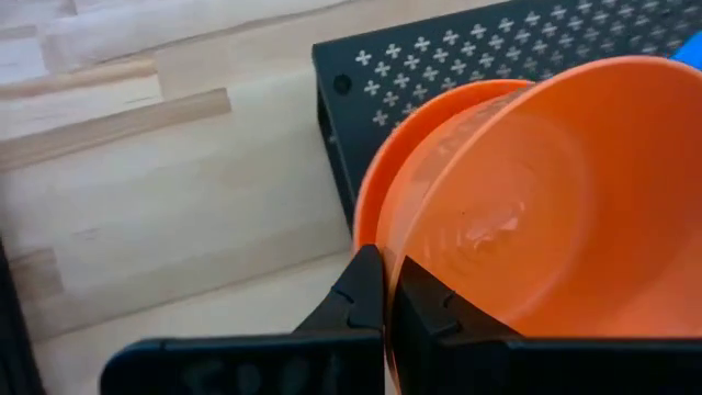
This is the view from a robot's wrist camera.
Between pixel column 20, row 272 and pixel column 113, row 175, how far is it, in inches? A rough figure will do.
approx 4 in
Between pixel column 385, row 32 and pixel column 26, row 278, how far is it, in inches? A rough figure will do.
approx 13 in
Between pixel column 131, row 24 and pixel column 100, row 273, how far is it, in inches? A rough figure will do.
approx 8 in
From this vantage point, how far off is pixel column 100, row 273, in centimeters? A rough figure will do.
Somewhere near 29 cm.
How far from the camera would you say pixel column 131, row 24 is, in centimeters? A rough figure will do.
The depth is 30 cm.
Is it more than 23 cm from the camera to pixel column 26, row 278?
yes
